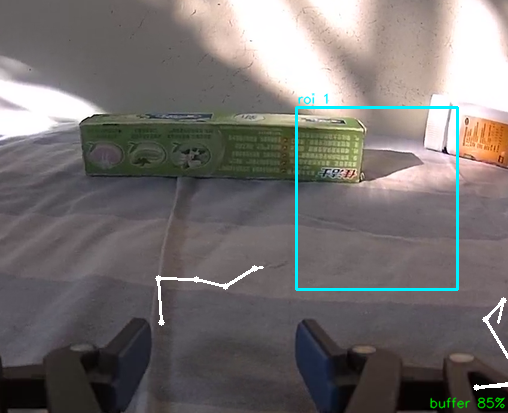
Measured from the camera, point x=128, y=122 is 0.297 metres away.
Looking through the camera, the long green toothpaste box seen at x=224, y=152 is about 0.302 metres away.
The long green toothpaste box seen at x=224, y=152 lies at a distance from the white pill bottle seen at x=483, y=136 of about 0.224 metres.
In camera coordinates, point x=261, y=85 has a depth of 0.398 metres.
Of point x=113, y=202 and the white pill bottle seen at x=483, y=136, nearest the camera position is point x=113, y=202.
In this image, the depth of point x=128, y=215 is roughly 0.261 metres.
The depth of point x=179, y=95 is 0.404 metres.
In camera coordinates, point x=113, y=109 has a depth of 0.411 metres.
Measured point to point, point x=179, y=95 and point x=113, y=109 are 0.068 metres apart.
